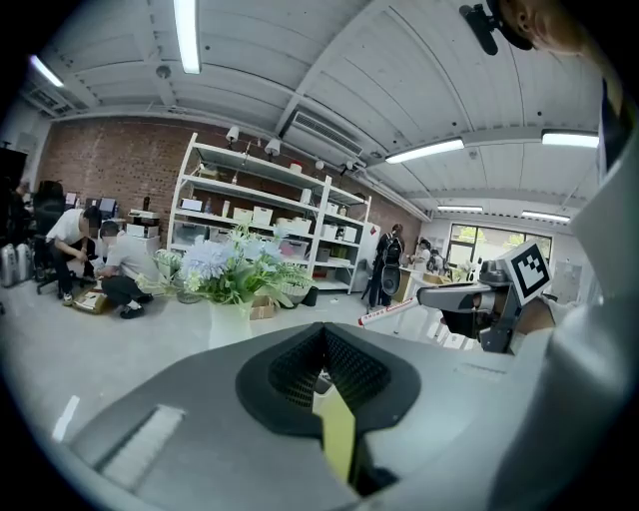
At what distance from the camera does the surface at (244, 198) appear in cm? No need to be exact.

212

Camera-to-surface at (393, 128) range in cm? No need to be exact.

169

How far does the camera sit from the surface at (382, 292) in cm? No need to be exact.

249

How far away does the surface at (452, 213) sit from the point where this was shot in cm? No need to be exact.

405

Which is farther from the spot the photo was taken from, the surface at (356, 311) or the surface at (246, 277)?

surface at (356, 311)

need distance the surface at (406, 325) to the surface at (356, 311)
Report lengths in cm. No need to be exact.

76

